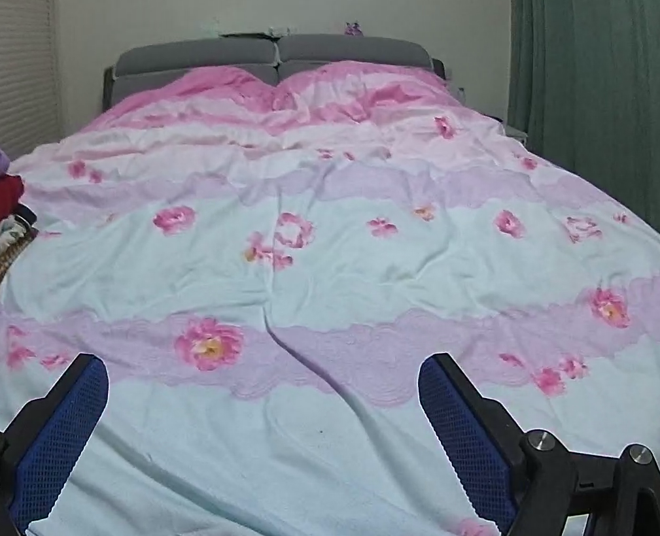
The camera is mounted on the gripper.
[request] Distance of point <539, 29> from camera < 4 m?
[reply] Yes
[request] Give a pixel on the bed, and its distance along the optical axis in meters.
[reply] <267, 455>, 0.30 m
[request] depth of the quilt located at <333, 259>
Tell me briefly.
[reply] It's about 0.57 m away.
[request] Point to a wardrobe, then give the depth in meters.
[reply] There isn't a wardrobe in this view.
